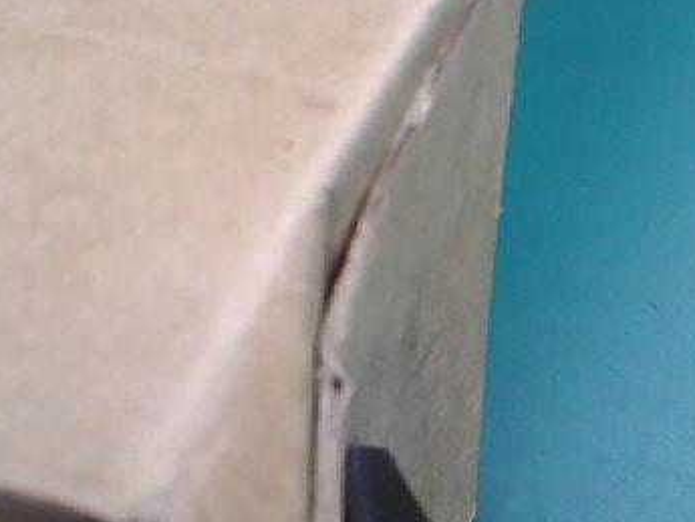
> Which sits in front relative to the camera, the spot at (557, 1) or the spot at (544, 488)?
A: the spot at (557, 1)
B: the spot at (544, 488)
B
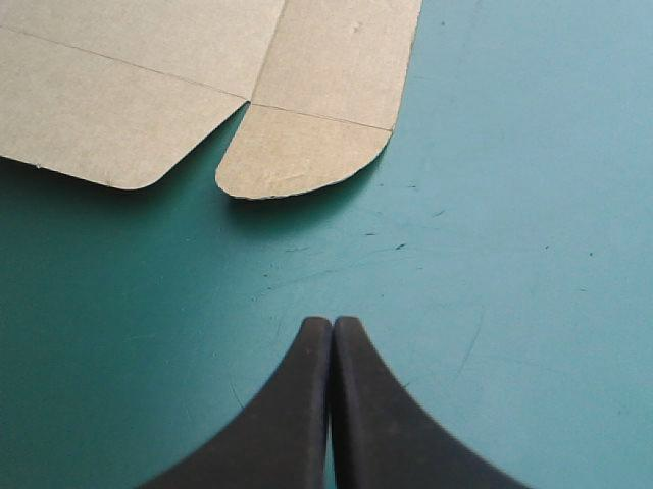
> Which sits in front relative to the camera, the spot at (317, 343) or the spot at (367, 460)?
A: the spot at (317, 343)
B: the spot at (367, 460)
B
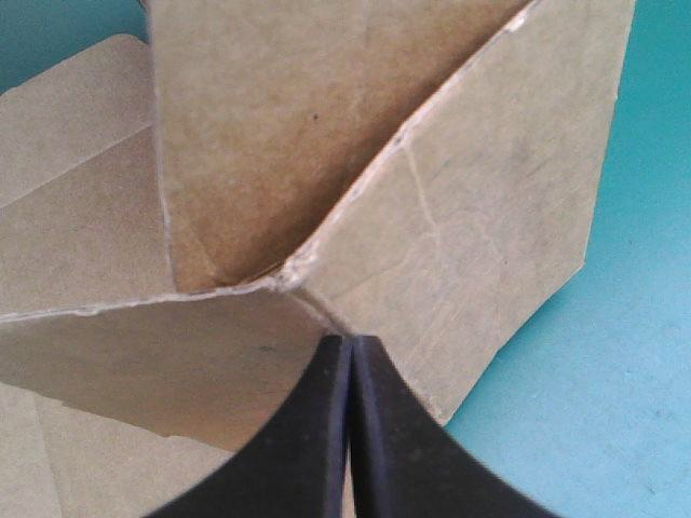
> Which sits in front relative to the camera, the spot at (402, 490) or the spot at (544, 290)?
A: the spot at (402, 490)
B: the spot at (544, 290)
A
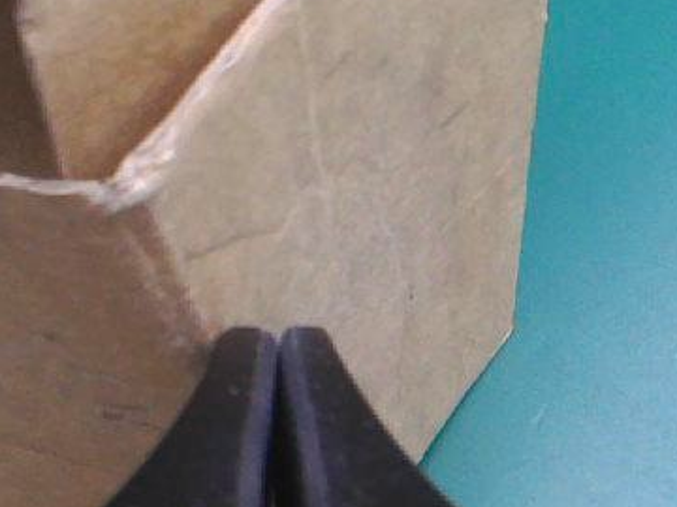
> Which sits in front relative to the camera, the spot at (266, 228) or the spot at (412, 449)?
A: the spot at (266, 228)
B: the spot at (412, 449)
A
